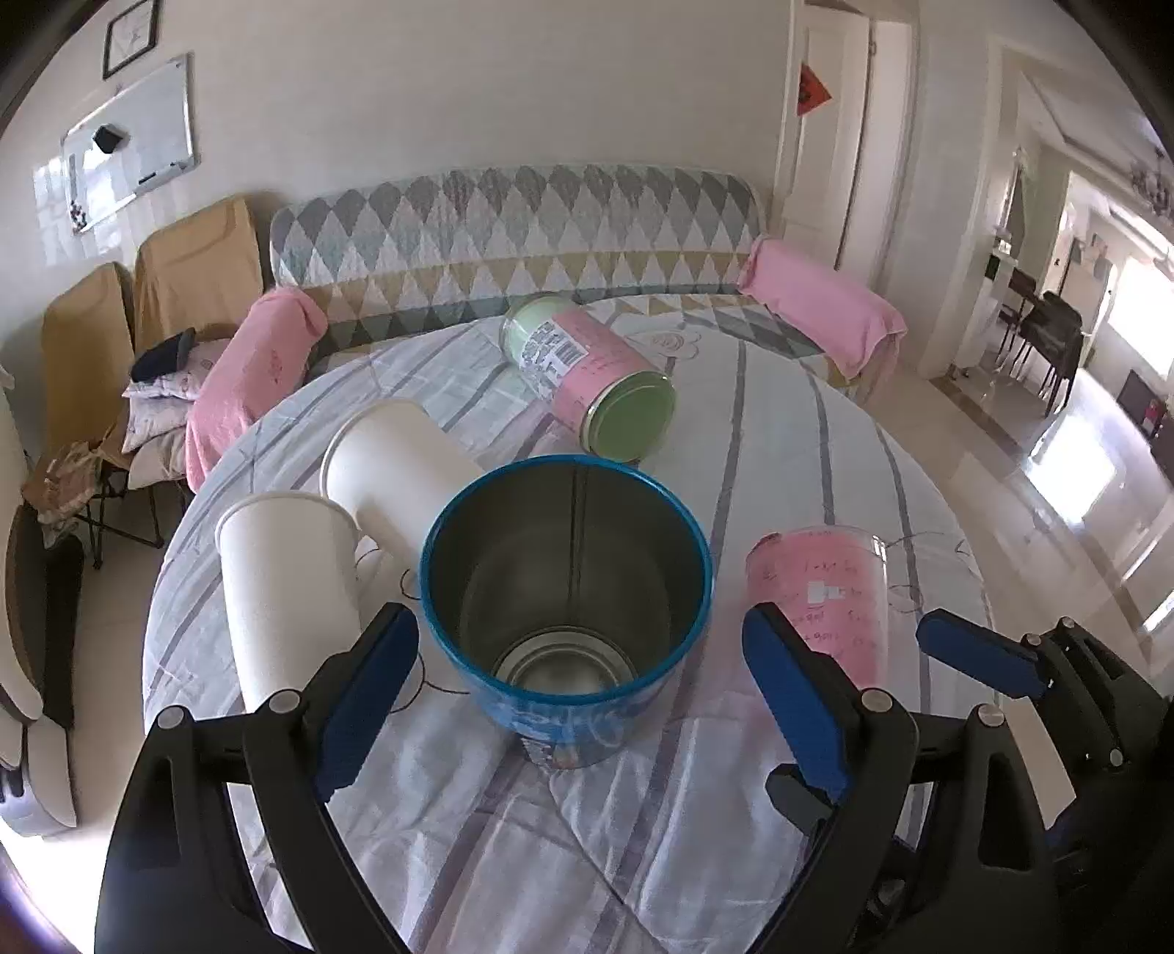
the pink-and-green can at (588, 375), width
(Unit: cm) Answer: 6 cm.
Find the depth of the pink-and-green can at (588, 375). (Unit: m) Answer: 0.24 m.
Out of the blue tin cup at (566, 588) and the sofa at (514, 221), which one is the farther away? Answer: The sofa.
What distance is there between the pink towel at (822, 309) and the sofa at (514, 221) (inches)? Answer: 36 in.
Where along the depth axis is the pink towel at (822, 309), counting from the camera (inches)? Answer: 44 in.
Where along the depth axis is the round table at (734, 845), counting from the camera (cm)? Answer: 12 cm.
